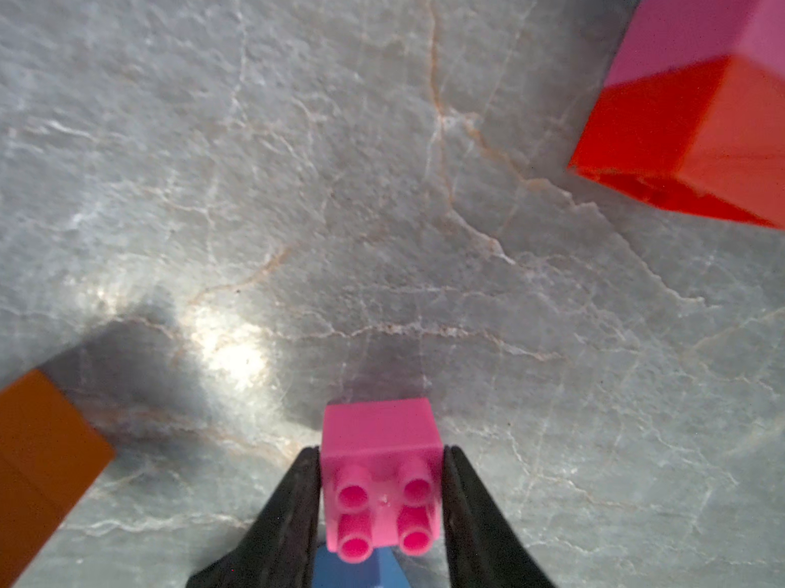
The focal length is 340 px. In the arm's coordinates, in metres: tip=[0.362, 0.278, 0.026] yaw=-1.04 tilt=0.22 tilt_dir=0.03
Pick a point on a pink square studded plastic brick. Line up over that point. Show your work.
Pink square studded plastic brick: at (381, 480)
Going straight down, the gripper lands at: (380, 470)
Offset right in the picture ≈ 0.000 m
Offset up in the picture ≈ 0.001 m
Picture right, in the arm's axes = (cos(yaw), sin(yaw)) = (cos(-1.04), sin(-1.04)) = (0.506, -0.862)
Picture up, in the arm's axes = (-sin(yaw), cos(yaw)) = (0.862, 0.506)
Move = offset right × picture right + offset up × picture up = 0.000 × (0.506, -0.862) + 0.001 × (0.862, 0.506) = (0.001, 0.001) m
New position = tip + move = (0.362, 0.278) + (0.001, 0.001) = (0.363, 0.279) m
Distance to move = √(0.001² + 0.001²) = 0.001 m
Lined up already (within 0.02 m)? 0.001 < 0.02, so yes
